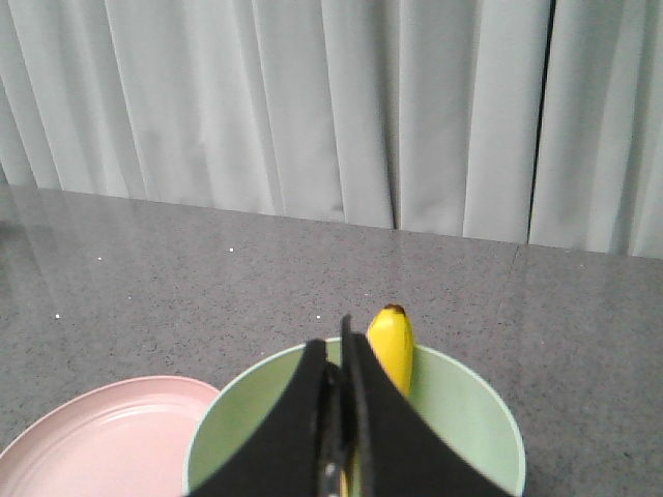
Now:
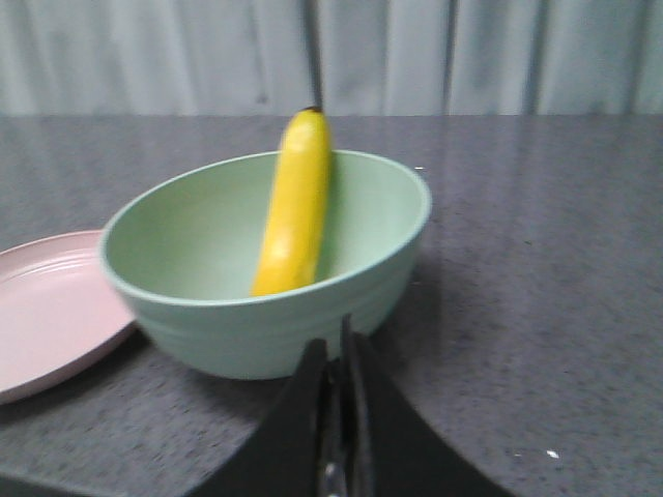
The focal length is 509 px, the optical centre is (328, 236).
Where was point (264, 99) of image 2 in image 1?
[340, 208]
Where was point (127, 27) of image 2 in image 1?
[216, 132]
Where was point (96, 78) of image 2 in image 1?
[183, 173]
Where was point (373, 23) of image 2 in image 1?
[456, 148]
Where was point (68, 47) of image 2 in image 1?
[161, 144]
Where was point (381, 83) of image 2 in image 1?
[460, 204]
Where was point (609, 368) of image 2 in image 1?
out of view
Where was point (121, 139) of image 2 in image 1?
[201, 240]
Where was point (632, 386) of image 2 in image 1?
out of view
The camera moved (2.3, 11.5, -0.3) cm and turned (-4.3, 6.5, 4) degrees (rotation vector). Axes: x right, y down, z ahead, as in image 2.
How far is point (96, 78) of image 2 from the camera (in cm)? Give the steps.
Same point in image 1: (183, 173)
Lens distortion: small
With the camera's turn undone = (183, 173) rotated by (4.3, -6.5, -4) degrees = (110, 143)
Shift in y = 143 - 78 = 65 px
Pixels from centre = 143 - 236 = -93 px
Depth = (focal length * move down - pixels from centre * move ahead) / shift = (509 * 11.5 - (-93) * (-0.3)) / 65 = (5853.5 - 27.9) / 65 = 5825.6 / 65 = 89.6 cm
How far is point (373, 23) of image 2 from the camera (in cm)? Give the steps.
Same point in image 1: (456, 148)
Lens distortion: small
With the camera's turn undone = (456, 148) rotated by (4.3, -6.5, -4) degrees = (390, 104)
Shift in y = 104 - 23 = 81 px
Pixels from centre = 104 - 236 = -132 px
Depth = (focal length * move down - pixels from centre * move ahead) / shift = (509 * 11.5 - (-132) * (-0.3)) / 81 = (5853.5 - 39.6) / 81 = 5813.9 / 81 = 71.8 cm
